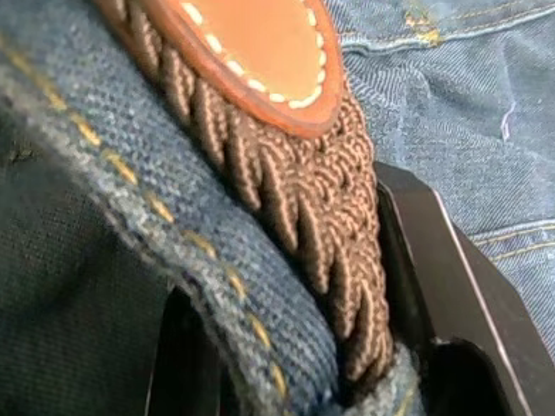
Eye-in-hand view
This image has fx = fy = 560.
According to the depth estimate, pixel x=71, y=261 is 8.8 cm from the camera.
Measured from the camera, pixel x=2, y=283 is 8.3 cm away.
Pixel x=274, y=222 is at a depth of 5.9 cm.
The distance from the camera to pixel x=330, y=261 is 6.0 cm.
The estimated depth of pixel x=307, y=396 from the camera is 5.6 cm.
